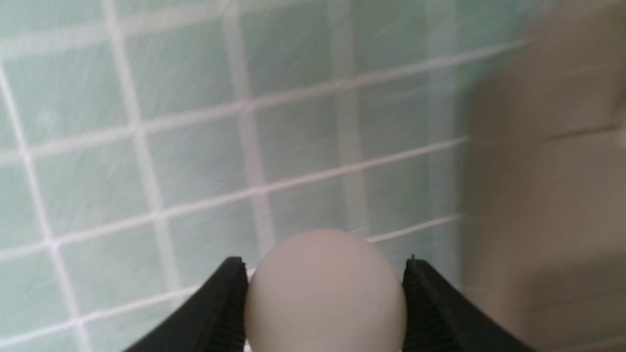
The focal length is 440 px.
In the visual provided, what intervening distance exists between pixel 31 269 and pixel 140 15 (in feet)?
0.43

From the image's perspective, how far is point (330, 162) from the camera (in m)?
0.23

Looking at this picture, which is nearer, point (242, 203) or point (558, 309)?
point (242, 203)

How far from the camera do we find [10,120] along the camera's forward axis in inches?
7.86

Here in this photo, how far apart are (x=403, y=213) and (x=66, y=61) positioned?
0.595 feet

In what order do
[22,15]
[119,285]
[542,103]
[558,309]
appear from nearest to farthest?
[22,15]
[119,285]
[542,103]
[558,309]

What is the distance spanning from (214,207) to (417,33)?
5.34 inches

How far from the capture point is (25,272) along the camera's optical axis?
212 mm

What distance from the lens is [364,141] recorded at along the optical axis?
232 mm

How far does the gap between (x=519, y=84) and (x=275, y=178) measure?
0.14 m

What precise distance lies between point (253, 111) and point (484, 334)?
0.538 ft

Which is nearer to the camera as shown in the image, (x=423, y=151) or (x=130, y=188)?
(x=130, y=188)

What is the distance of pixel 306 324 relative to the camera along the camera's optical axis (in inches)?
3.87

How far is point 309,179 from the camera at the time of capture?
0.23m

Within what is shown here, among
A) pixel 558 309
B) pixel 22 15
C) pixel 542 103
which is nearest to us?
pixel 22 15

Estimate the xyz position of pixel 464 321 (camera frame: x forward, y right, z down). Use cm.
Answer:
(8.4, 2.8, 2.7)

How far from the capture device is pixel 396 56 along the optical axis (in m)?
0.23

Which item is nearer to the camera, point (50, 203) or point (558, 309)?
point (50, 203)

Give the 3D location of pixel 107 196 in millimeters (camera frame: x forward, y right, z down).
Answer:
(213, -100, 7)

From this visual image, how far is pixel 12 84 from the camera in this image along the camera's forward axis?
7.75 inches

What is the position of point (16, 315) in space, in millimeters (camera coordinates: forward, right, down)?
(215, -145, 65)

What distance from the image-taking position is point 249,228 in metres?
0.23

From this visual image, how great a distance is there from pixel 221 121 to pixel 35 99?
8.2 centimetres
